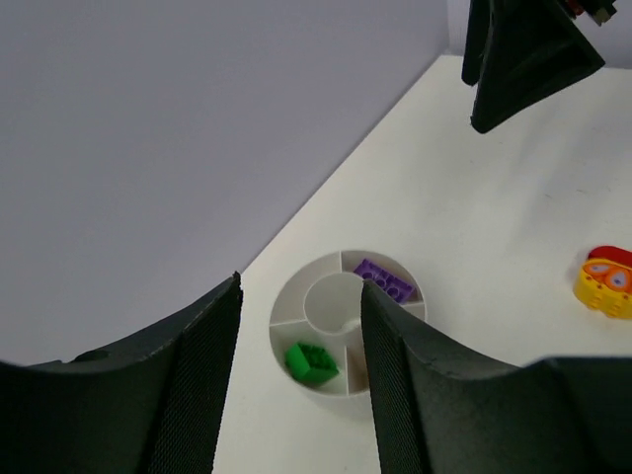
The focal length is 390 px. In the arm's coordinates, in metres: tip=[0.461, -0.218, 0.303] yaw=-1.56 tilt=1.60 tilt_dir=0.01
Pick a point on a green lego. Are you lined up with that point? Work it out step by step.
Green lego: pixel (310, 364)
Where the gripper would land if lowered vertically: (401, 453)
Offset right in the picture ≈ -0.068 m
Offset up in the picture ≈ 0.065 m
Picture right, in the arm's axes = (cos(yaw), sin(yaw)) = (cos(-1.56), sin(-1.56)) = (0.011, -1.000)
Picture up, in the arm's axes = (-sin(yaw), cos(yaw)) = (1.000, 0.011)
Move = offset right × picture right + offset up × picture up = -0.068 × (0.011, -1.000) + 0.065 × (1.000, 0.011) = (0.064, 0.069) m
New position = tip + move = (0.461, -0.218) + (0.064, 0.069) = (0.525, -0.149) m
Length of the move = √(0.064² + 0.069²) = 0.094 m
Lined up (within 0.02 m)? 0.094 ≥ 0.02, so no
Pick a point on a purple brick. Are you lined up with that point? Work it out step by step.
Purple brick: pixel (400, 290)
Where the gripper would land if lowered vertically: (401, 453)
Offset right in the picture ≈ 0.025 m
Offset up in the picture ≈ 0.123 m
Picture right, in the arm's axes = (cos(yaw), sin(yaw)) = (cos(-1.56), sin(-1.56)) = (0.011, -1.000)
Picture up, in the arm's axes = (-sin(yaw), cos(yaw)) = (1.000, 0.011)
Move = offset right × picture right + offset up × picture up = 0.025 × (0.011, -1.000) + 0.123 × (1.000, 0.011) = (0.123, -0.024) m
New position = tip + move = (0.461, -0.218) + (0.123, -0.024) = (0.584, -0.242) m
Length of the move = √(0.123² + (-0.024)²) = 0.125 m
Lined up (within 0.02 m)? 0.125 ≥ 0.02, so no
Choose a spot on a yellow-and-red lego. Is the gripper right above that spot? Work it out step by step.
Yellow-and-red lego: pixel (604, 278)
Where the gripper would land if lowered vertically: (401, 453)
Offset right in the picture ≈ 0.216 m
Offset up in the picture ≈ 0.134 m
Picture right, in the arm's axes = (cos(yaw), sin(yaw)) = (cos(-1.56), sin(-1.56)) = (0.011, -1.000)
Picture up, in the arm's axes = (-sin(yaw), cos(yaw)) = (1.000, 0.011)
Move = offset right × picture right + offset up × picture up = 0.216 × (0.011, -1.000) + 0.134 × (1.000, 0.011) = (0.136, -0.215) m
New position = tip + move = (0.461, -0.218) + (0.136, -0.215) = (0.597, -0.433) m
Length of the move = √(0.136² + (-0.215)²) = 0.254 m
Lined up (within 0.02 m)? 0.254 ≥ 0.02, so no
